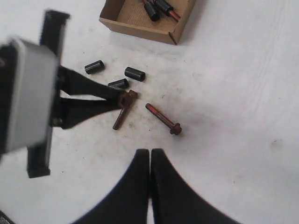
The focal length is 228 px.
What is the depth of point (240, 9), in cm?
36.9
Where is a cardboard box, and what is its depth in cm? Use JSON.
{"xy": [140, 29], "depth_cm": 38.4}
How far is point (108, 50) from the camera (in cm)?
44.9
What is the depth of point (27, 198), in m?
0.427
